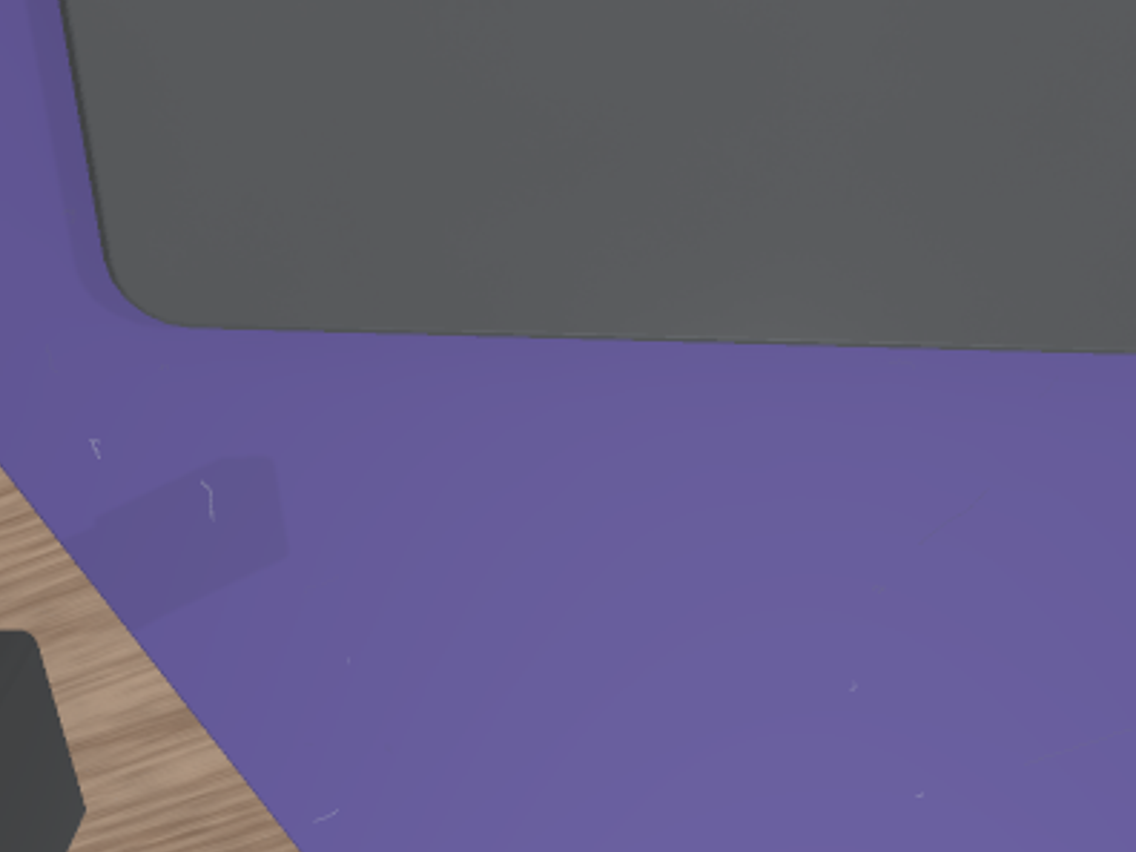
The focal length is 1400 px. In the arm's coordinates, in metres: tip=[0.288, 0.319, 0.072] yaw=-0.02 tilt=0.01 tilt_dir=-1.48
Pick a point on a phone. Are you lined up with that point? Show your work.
Phone: pixel (669, 50)
Where the gripper would land: (670, 169)
Error right in the image ≈ 0.000 m
Error up in the image ≈ 0.017 m
Image right, in the arm's axes = (cos(yaw), sin(yaw)) = (cos(-0.02), sin(-0.02)) = (1.000, -0.020)
Image up, in the arm's axes = (-sin(yaw), cos(yaw)) = (0.020, 1.000)
Move = error right * image right + error up * image up = 0.000 * (1.000, -0.020) + 0.017 * (0.020, 1.000) = (0.000, 0.017) m
New position = tip + move = (0.288, 0.319) + (0.000, 0.017) = (0.288, 0.336) m
Distance to move = sqrt(0.000^2 + 0.017^2) = 0.017 m
Lined up (within 0.02 m)? 0.017 < 0.02, so yes
